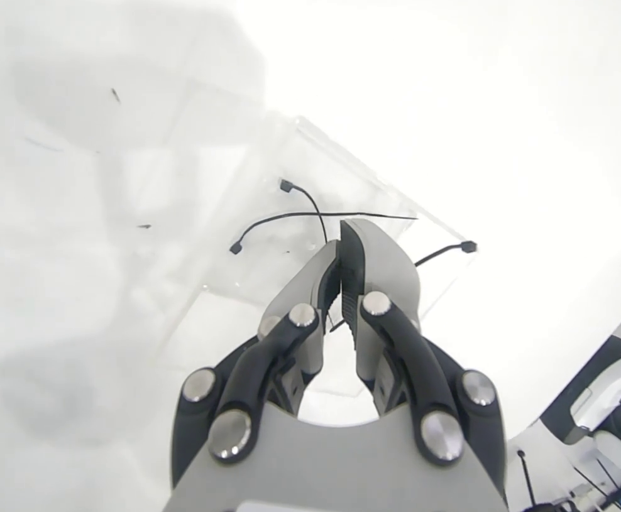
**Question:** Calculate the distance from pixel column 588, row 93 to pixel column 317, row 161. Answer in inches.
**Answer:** Just about 6.1 inches.

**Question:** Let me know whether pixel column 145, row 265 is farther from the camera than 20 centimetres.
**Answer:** no

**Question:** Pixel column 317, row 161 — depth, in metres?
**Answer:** 0.121 metres from the camera.

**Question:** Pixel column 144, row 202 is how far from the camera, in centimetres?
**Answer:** 11.5 centimetres.

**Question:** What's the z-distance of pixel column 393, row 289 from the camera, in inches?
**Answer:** The depth is 3.4 inches.

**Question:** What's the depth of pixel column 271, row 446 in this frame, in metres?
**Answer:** Somewhere near 0.063 metres.

